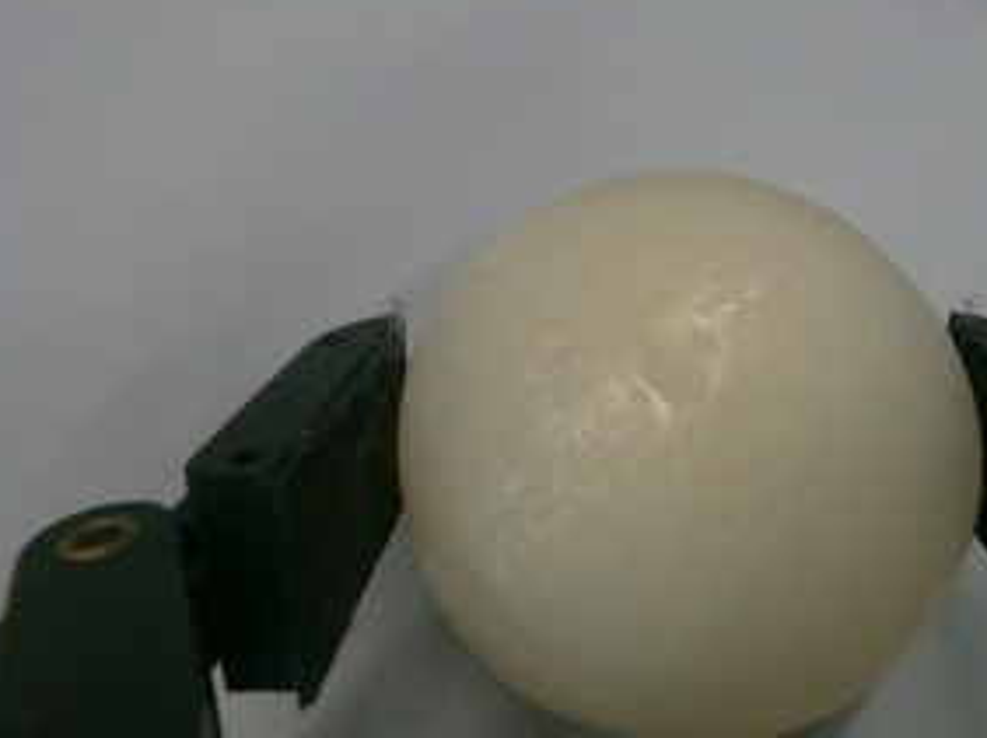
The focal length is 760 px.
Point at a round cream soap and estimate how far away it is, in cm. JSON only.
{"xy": [691, 442], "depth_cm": 7.1}
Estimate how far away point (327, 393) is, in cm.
7.6
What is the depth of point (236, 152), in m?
0.139
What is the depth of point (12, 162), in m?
0.138
